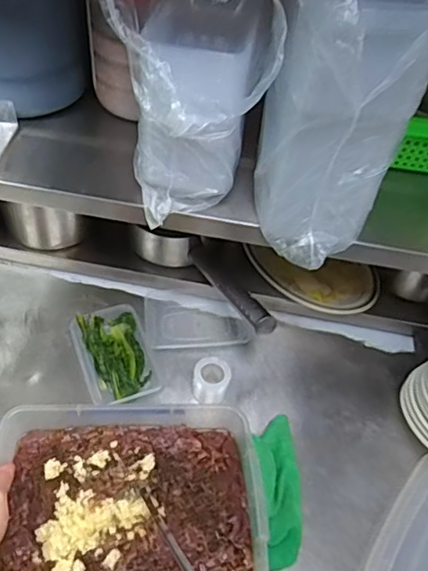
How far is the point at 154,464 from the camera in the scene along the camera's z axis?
0.665 meters

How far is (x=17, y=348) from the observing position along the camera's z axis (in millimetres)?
806

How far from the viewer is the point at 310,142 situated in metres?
0.525

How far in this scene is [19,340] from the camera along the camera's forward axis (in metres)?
0.816

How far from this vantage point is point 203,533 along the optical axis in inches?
24.58

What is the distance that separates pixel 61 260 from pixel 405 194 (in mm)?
555

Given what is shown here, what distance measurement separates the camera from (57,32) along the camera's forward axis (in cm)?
66.5

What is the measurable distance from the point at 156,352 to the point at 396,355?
377 mm

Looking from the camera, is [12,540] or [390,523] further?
[390,523]

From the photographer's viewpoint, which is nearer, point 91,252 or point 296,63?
point 296,63

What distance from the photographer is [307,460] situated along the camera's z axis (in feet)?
2.500

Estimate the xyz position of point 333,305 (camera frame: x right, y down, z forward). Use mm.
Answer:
(185, 30, 888)

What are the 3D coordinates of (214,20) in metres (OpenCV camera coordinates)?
(-0.001, -0.287, 0.580)

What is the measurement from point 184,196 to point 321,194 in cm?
15.5

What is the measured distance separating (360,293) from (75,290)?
0.462 meters

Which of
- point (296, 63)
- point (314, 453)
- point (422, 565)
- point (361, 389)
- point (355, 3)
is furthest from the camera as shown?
point (361, 389)

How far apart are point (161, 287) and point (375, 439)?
39.5 cm

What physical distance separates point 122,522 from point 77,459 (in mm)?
94

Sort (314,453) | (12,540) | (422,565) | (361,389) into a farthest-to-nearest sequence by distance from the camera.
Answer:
(361,389) > (314,453) > (422,565) > (12,540)

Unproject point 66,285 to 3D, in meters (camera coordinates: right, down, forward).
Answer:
(-0.253, -0.001, 0.898)

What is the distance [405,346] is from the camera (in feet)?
2.920

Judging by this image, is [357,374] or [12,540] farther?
[357,374]

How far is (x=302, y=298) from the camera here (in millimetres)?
862
